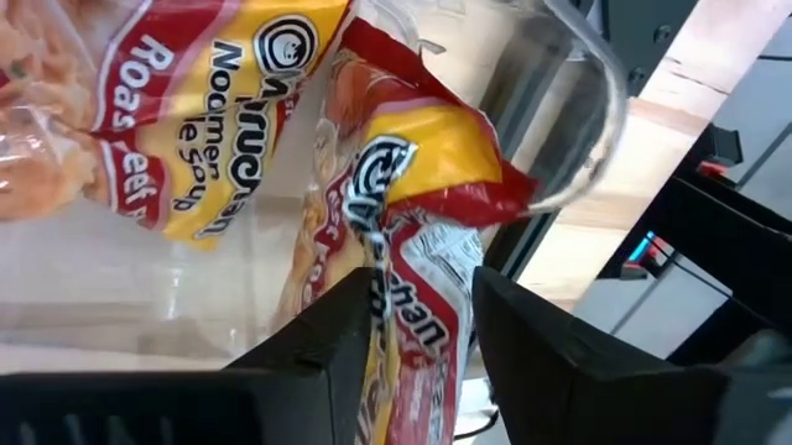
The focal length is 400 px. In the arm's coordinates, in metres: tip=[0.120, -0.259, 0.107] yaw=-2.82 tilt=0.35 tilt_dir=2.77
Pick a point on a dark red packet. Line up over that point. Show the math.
Dark red packet: at (428, 211)
Spot straight below the gripper: (432, 288)
Offset right in the image ≈ -0.001 m
Offset up in the image ≈ 0.022 m
Image right, in the arm's axes = (cos(yaw), sin(yaw)) = (cos(-2.82), sin(-2.82)) = (-0.949, -0.316)
Image up, in the arm's axes = (-sin(yaw), cos(yaw)) = (0.316, -0.949)
Move = offset right · image right + offset up · image up = -0.001 · (-0.949, -0.316) + 0.022 · (0.316, -0.949) = (0.008, -0.021) m
Goal = tip + move = (0.120, -0.259) + (0.008, -0.021) = (0.128, -0.280) m
Length of the move = √(0.008² + (-0.021)²) = 0.022 m
Lined up before moving (within 0.02 m)? 0.022 ≥ 0.02, so no
